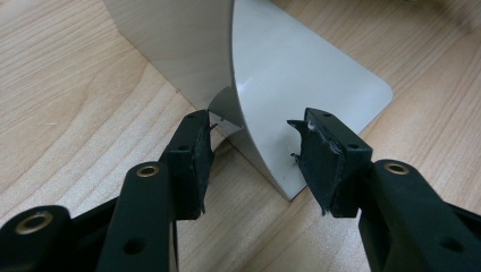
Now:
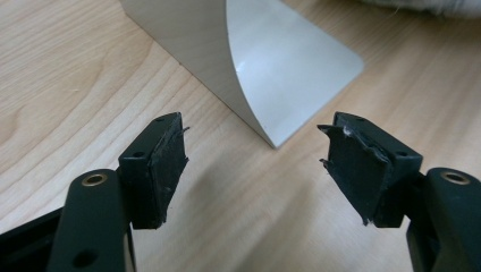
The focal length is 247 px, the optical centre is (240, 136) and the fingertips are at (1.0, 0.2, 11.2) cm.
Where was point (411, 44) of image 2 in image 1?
[445, 67]
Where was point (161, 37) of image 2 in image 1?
[158, 59]
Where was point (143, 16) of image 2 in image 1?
[139, 34]
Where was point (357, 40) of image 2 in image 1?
[383, 62]
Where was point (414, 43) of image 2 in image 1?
[449, 65]
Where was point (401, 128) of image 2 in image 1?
[441, 172]
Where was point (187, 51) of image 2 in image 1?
[187, 75]
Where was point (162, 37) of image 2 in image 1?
[159, 59]
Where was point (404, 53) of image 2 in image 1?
[437, 78]
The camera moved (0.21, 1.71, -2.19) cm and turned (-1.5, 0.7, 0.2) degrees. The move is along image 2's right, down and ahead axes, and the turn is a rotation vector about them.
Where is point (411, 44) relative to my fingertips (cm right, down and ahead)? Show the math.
Same point in image 1: (445, 67)
Lens distortion: small
Without the rotation = (445, 67) rotated by (1.5, -0.7, -0.2) degrees = (441, 60)
Parallax in x = 441 - 411 = 30 px
Pixels from centre = 441 - 240 = 201 px
Depth = (focal length * move right - pixels from centre * move ahead) / parallax = (247 * 0.21 - 201 * (-2.19)) / 30 = (51.87 - (-440.19)) / 30 = 492.06 / 30 = 16.4 cm
Right of the camera: about 11.5 cm
Down from the camera: about -6.2 cm
Offset = (right, down, depth) - fingertips = (11.5, -6.2, 16.4) - (1.0, 0.2, 11.2) = (10.5, -6.4, 5.2) cm
Between the fingers? no
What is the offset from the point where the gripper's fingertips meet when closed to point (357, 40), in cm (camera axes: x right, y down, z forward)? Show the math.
Same point in image 1: (383, 62)
Lens distortion: small
Without the rotation = (383, 62) rotated by (1.5, -0.7, -0.2) degrees = (380, 55)
Parallax in x = 380 - 357 = 23 px
Pixels from centre = 380 - 240 = 140 px
Depth = (focal length * move right - pixels from centre * move ahead) / parallax = (247 * 0.21 - 140 * (-2.19)) / 23 = (51.87 - (-306.6)) / 23 = 358.47 / 23 = 15.6 cm
Right of the camera = (x - centre x) * depth / focal length = (357 - 240) * 15.6 / 247 = 7.4 cm
Down from the camera = (y - centre y) * depth / focal length = (40 - 136) * 15.6 / 247 = -6.1 cm
Offset = (right, down, depth) - fingertips = (7.4, -6.1, 15.6) - (1.0, 0.2, 11.2) = (6.4, -6.3, 4.4) cm
Between the fingers? no
